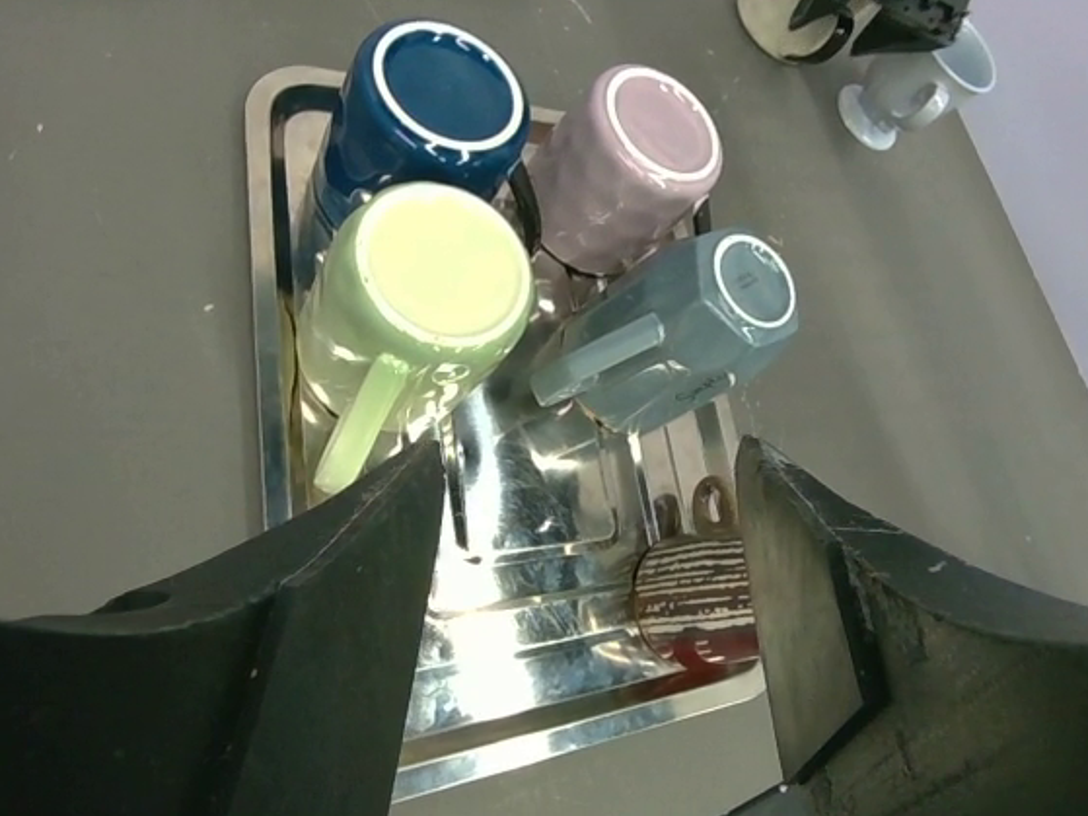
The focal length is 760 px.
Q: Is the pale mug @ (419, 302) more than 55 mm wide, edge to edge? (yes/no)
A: Yes.
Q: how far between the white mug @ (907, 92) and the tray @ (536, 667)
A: 504 mm.
